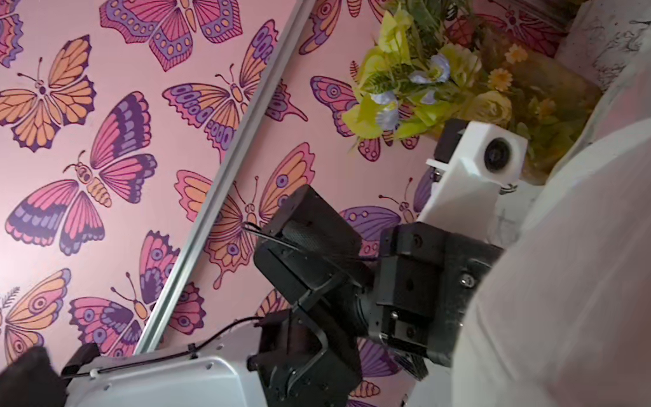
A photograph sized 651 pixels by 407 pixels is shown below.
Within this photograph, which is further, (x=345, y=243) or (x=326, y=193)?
(x=326, y=193)

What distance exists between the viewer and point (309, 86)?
2.366ft

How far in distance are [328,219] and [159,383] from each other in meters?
0.186

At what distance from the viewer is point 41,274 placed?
0.704 metres

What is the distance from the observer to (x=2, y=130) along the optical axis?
2.181ft

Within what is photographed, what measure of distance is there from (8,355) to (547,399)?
0.883 m

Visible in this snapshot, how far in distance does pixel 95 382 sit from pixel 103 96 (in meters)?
0.483

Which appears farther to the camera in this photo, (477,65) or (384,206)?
(384,206)

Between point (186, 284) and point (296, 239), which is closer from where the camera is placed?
point (296, 239)

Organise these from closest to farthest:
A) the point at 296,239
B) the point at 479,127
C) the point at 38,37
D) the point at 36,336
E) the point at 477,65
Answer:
the point at 479,127
the point at 296,239
the point at 477,65
the point at 38,37
the point at 36,336

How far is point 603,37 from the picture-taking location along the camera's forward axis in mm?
603

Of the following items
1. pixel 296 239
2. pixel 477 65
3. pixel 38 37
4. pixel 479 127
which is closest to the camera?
pixel 479 127

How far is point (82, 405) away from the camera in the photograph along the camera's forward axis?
14.23 inches

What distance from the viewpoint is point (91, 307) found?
2.370ft

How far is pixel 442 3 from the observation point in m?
0.602

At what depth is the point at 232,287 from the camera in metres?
0.749

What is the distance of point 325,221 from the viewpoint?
33.1cm

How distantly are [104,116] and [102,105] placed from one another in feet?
0.063

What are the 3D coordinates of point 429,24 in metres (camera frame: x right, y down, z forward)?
(0.148, -0.247, 0.624)

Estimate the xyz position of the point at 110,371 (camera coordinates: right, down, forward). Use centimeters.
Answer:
(-18.6, 13.2, 36.9)

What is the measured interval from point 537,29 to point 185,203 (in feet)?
2.168

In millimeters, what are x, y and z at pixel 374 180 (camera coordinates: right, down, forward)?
(78, -42, 757)

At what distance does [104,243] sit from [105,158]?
0.450ft
